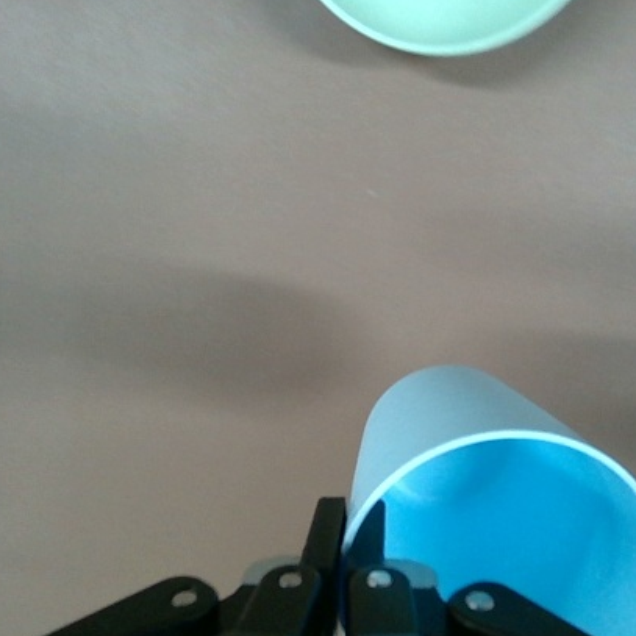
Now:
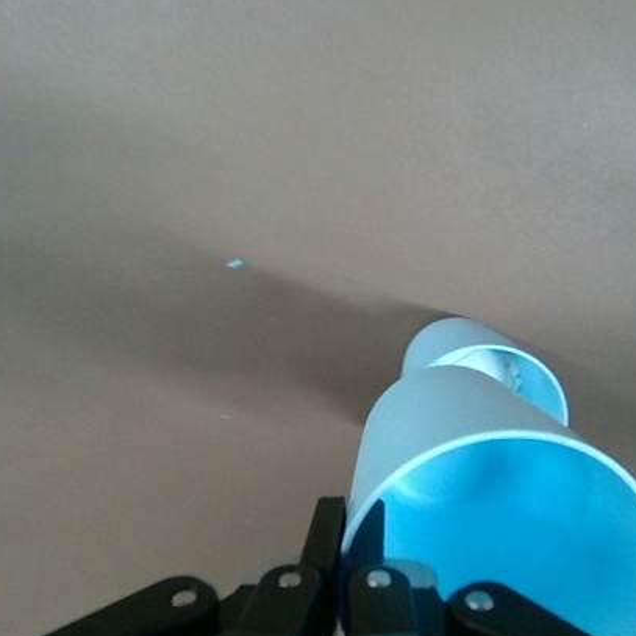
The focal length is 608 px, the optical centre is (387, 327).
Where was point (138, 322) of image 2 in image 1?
hidden
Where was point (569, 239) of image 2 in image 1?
out of view
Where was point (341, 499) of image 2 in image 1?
on the gripper
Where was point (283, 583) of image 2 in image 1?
on the gripper
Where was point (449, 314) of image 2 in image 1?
out of view
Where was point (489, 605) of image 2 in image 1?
on the gripper
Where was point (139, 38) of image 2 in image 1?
[558, 355]
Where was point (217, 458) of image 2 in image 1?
out of view
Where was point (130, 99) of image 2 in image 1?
[551, 402]
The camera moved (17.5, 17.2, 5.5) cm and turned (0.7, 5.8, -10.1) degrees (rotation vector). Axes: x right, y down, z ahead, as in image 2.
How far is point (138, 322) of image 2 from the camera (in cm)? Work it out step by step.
Match in image 1: hidden, so can't triangulate
Estimated depth ≈ 32.8 cm
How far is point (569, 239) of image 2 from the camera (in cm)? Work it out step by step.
Match in image 1: out of view, so can't triangulate
Estimated depth ≈ 32.5 cm
